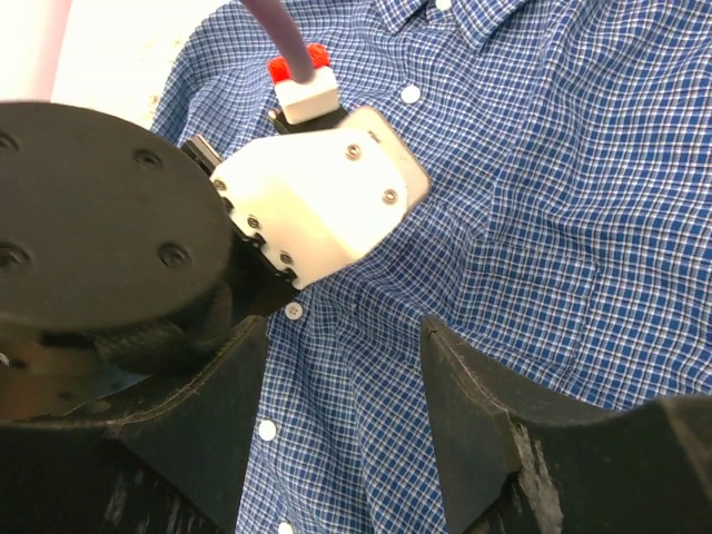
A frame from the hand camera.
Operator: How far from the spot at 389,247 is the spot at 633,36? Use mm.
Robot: Around 176 mm, point to point.
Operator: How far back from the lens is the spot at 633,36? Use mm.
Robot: About 225 mm.
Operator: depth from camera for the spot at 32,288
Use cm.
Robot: I'd say 7 cm.
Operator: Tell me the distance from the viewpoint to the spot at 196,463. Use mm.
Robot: Approximately 85 mm.
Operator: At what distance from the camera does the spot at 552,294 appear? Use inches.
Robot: Approximately 9 in.
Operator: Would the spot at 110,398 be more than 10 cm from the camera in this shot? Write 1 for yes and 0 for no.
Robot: 0
